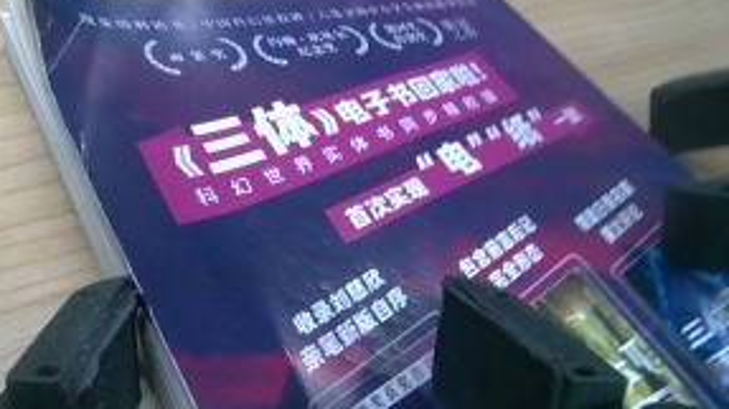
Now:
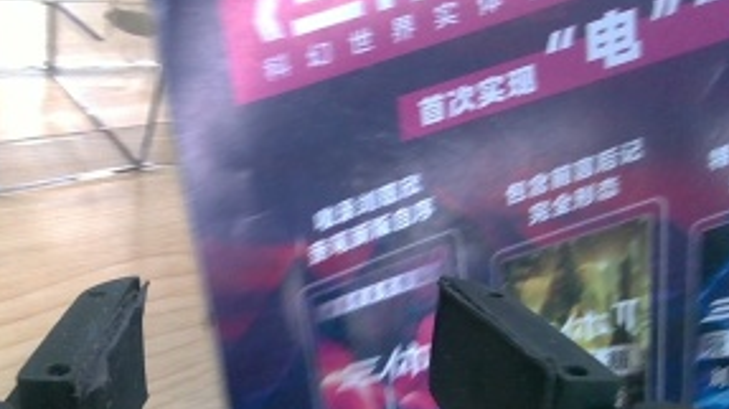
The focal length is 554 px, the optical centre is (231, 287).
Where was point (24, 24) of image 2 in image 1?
out of view
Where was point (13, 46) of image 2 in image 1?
out of view
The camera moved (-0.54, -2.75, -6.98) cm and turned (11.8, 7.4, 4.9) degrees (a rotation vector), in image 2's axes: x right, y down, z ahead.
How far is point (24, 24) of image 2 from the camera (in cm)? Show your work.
In image 1: out of view, so can't triangulate
Depth by eye: about 38.1 cm
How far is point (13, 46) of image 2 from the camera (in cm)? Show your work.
In image 1: out of view, so can't triangulate
Depth by eye: about 35.8 cm
